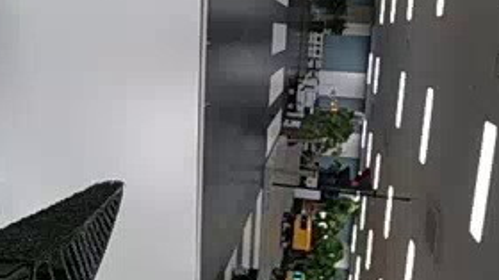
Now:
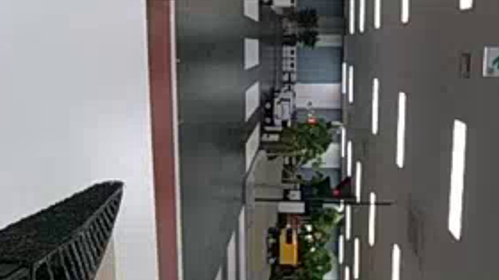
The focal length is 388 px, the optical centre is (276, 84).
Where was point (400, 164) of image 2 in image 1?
[422, 161]
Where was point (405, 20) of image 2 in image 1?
[440, 14]
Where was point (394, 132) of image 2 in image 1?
[419, 128]
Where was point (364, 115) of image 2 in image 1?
[388, 107]
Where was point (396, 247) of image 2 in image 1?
[411, 242]
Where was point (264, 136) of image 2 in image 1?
[286, 122]
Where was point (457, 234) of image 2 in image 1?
[477, 236]
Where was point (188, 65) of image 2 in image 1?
[217, 47]
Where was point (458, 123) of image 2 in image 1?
[489, 125]
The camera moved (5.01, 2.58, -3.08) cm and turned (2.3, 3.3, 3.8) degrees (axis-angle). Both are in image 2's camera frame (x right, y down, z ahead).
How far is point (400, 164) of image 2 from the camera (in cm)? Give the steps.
Match in image 1: (422, 161)
Lens distortion: small
Corrected for the turn = (422, 161) rotated by (-2.3, -3.3, -3.8) degrees = (403, 167)
Disparity in x = 403 - 400 = 3 px, too small to triangulate
Depth by eye ≈ 657.0 cm
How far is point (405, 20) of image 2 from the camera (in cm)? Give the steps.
Match in image 1: (440, 14)
Lens distortion: small
Corrected for the turn = (440, 14) rotated by (-2.3, -3.3, -3.8) degrees = (409, 22)
Disparity in x = 409 - 405 = 4 px, too small to triangulate
Depth by eye ≈ 631.9 cm
